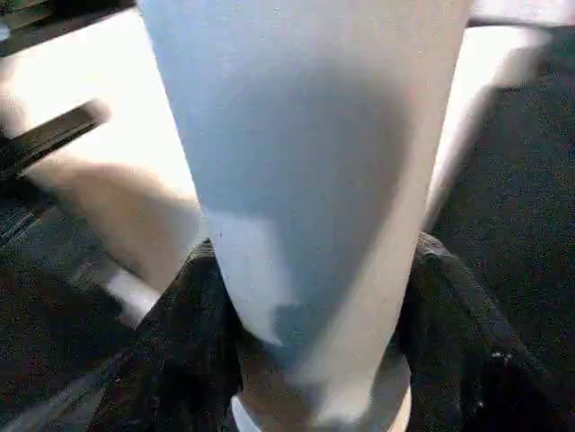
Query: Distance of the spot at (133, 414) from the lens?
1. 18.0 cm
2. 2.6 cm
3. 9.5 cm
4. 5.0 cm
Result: 4
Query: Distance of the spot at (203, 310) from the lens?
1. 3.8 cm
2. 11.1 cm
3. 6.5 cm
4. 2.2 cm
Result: 3
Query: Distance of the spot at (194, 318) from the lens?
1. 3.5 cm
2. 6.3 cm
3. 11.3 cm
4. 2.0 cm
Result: 2
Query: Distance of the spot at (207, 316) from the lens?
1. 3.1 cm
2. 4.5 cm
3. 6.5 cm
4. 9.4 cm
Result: 3
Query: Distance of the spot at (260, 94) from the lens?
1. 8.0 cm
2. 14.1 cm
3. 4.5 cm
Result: 3
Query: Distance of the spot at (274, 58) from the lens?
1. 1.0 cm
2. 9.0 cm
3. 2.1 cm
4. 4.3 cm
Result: 4
